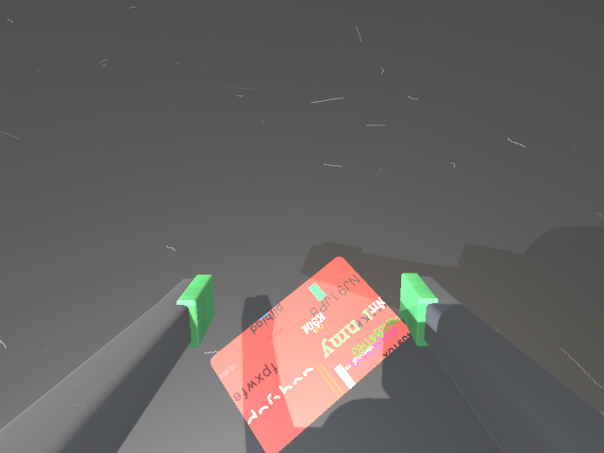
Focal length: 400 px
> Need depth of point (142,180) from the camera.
Maybe 25.8 centimeters.
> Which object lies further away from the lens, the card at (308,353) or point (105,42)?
I'd go with point (105,42).
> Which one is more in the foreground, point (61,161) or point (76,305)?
Pretty sure it's point (76,305).
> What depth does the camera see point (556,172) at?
21.7 centimeters from the camera.
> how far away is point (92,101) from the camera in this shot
Maybe 30.1 centimeters.
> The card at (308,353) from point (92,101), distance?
About 24.8 centimeters apart.
